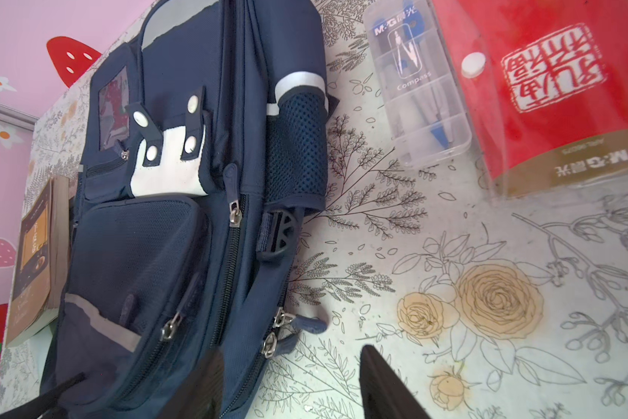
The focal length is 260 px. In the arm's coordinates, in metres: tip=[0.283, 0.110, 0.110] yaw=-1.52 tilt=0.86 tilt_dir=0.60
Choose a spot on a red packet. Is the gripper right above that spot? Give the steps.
Red packet: pixel (562, 100)
Where the gripper would land: (362, 324)
Gap right in the picture ~ 0.119 m
Gap up in the picture ~ 0.115 m
Picture right, in the arm's axes = (cos(yaw), sin(yaw)) = (cos(-1.52), sin(-1.52)) = (0.051, -0.999)
Picture up, in the arm's axes = (-sin(yaw), cos(yaw)) = (0.999, 0.051)
Move = gap right * picture right + gap up * picture up = 0.119 * (0.051, -0.999) + 0.115 * (0.999, 0.051) = (0.121, -0.113) m
New position = tip + move = (0.283, 0.110) + (0.121, -0.113) = (0.404, -0.003) m
Distance to move = sqrt(0.121**2 + (-0.113)**2) = 0.166 m
Lined up (within 0.02 m)? 0.166 >= 0.02, so no
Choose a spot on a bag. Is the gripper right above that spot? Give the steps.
Bag: pixel (203, 166)
Where the gripper would land: (362, 324)
Gap right in the picture ~ -0.101 m
Gap up in the picture ~ 0.110 m
Picture right, in the arm's axes = (cos(yaw), sin(yaw)) = (cos(-1.52), sin(-1.52)) = (0.051, -0.999)
Picture up, in the arm's axes = (-sin(yaw), cos(yaw)) = (0.999, 0.051)
Move = gap right * picture right + gap up * picture up = -0.101 * (0.051, -0.999) + 0.110 * (0.999, 0.051) = (0.105, 0.107) m
New position = tip + move = (0.283, 0.110) + (0.105, 0.107) = (0.388, 0.217) m
Distance to move = sqrt(0.105**2 + 0.107**2) = 0.150 m
Lined up (within 0.02 m)? 0.150 >= 0.02, so no
